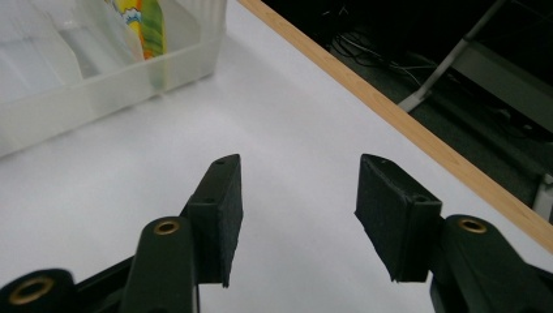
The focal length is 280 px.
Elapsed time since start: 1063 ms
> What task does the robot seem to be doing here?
Possibly picking or placing items
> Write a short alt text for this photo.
An open black gripper hovers over a white tabletop with a wooden edge, near a translucent plastic container.
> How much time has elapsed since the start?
1063 ms have elapsed since the start.
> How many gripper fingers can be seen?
There are two gripper fingers.
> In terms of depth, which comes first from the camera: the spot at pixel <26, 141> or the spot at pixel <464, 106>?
The spot at pixel <26, 141>.
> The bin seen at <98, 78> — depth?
Roughly 19.3 centimetres.
